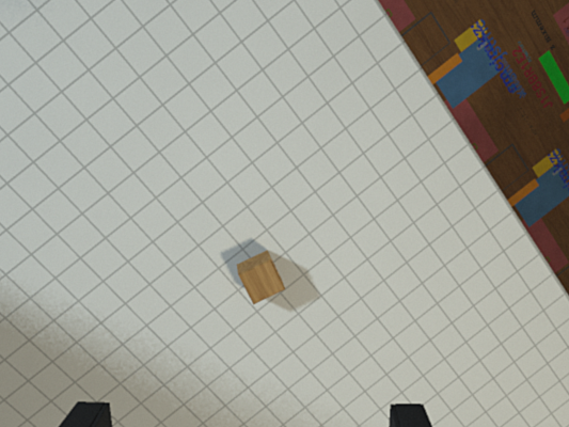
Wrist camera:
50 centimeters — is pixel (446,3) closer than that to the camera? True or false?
false
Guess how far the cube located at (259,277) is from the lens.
In camera coordinates, the cube located at (259,277) has a depth of 35.6 centimeters.
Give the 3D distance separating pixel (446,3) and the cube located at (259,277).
The estimated distance from the cube located at (259,277) to pixel (446,3) is 109.4 centimeters.
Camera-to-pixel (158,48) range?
Pixel (158,48) appears at a camera distance of 34.1 centimeters.
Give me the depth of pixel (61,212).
Pixel (61,212) sits 35.5 centimeters from the camera.
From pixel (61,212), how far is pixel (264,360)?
The straight-line distance between pixel (61,212) and pixel (264,360) is 17.3 centimeters.
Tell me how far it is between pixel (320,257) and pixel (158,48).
The straight-line distance between pixel (320,257) and pixel (158,48) is 17.5 centimeters.
